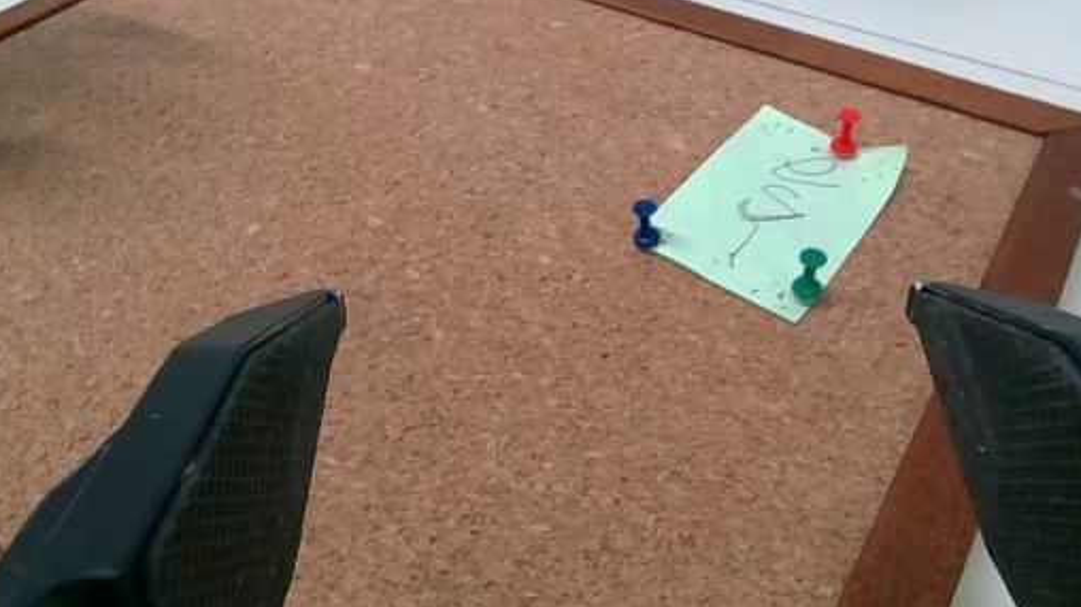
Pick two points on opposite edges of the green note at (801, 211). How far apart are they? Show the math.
Real span ≈ 5.1 cm
Endpoints: (706, 159), (857, 242)
Span in the image = √((857 - 706)² + (242 - 159)²) = 172 px
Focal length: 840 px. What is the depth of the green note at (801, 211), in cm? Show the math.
Distance = focal length × real span / span in the image = 840 × 5.1 / 172 = 24.9 cm
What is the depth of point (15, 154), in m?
0.273
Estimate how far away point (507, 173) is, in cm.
25.8
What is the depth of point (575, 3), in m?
0.332
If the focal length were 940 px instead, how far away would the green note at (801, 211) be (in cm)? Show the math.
Distance = focal length × real span / span in the image = 940 × 5.1 / 172 = 27.9 cm
